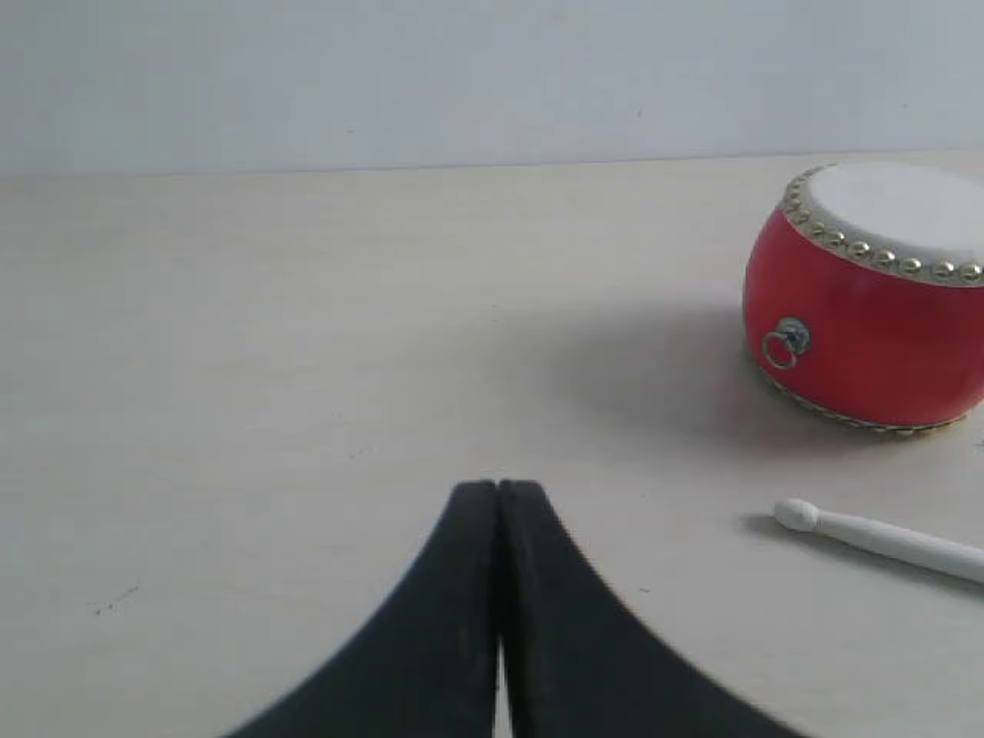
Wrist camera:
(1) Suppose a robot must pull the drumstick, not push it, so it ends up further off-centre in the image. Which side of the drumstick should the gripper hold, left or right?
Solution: right
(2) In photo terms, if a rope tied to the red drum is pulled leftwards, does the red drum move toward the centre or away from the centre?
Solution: toward the centre
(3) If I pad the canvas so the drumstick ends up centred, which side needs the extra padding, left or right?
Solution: right
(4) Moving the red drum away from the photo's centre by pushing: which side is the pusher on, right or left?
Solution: left
